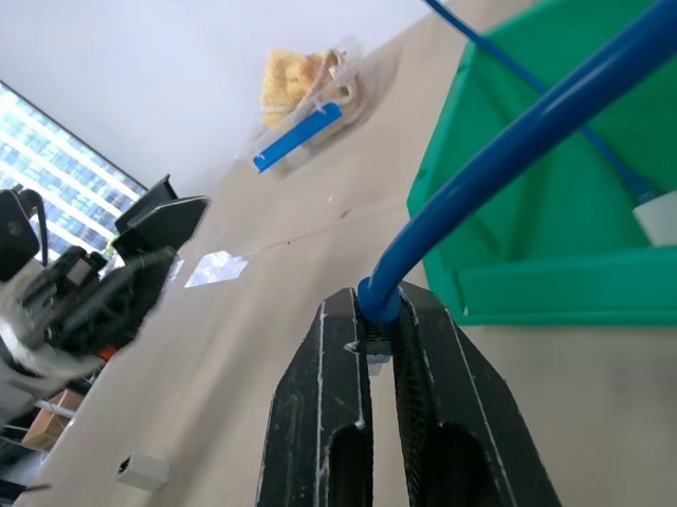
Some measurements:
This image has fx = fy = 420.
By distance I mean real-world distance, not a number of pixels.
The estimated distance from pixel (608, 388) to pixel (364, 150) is 33 centimeters.
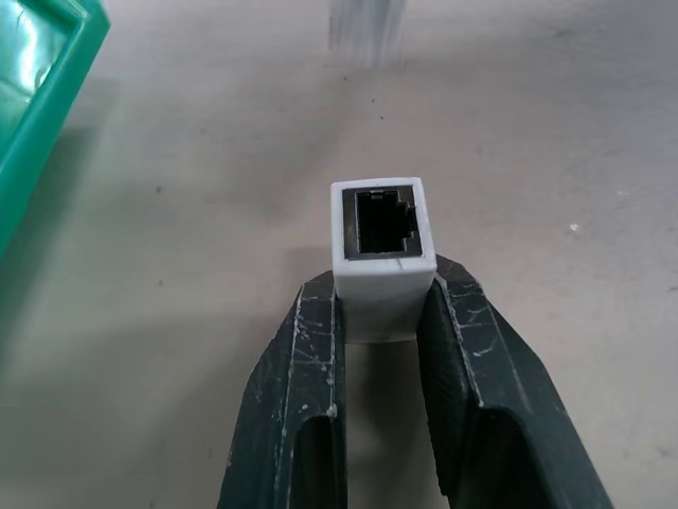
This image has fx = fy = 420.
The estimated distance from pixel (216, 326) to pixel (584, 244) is 10 centimeters.
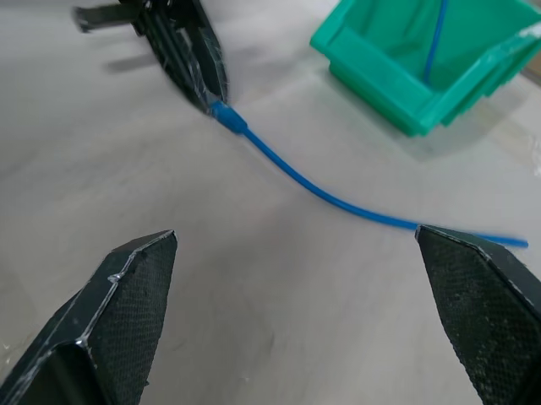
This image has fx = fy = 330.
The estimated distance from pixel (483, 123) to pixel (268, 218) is 22 centimeters.
